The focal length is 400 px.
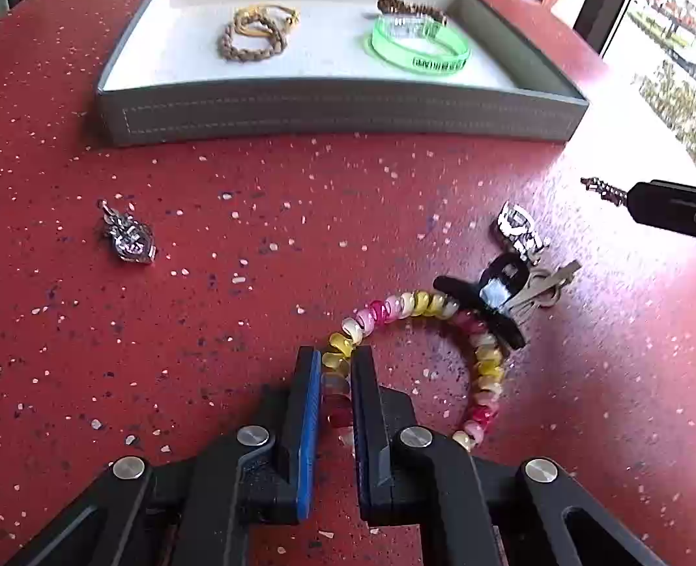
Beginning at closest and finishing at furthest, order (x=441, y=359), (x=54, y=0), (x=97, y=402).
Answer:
1. (x=97, y=402)
2. (x=441, y=359)
3. (x=54, y=0)

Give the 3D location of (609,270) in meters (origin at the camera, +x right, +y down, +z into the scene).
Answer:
(0.141, -0.004, 0.185)

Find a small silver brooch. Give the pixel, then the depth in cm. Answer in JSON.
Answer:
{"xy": [128, 233], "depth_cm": 14.7}

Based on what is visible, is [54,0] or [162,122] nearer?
[162,122]

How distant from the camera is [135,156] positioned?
177 mm

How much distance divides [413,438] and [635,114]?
40.6cm

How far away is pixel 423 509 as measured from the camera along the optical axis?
68 mm

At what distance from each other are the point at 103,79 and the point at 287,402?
0.175 meters

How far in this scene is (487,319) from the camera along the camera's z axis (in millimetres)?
147

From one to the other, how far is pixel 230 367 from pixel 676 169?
0.386 m

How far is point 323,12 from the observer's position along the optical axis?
0.284 meters

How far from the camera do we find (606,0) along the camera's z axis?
70.9 cm

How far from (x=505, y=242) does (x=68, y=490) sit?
208mm

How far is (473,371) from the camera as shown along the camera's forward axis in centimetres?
14.6

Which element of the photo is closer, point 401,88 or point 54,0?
point 401,88

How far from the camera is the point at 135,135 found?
0.567 feet

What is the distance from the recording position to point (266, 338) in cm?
14.1

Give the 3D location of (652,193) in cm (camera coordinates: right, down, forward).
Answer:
(13.0, -3.5, 13.3)
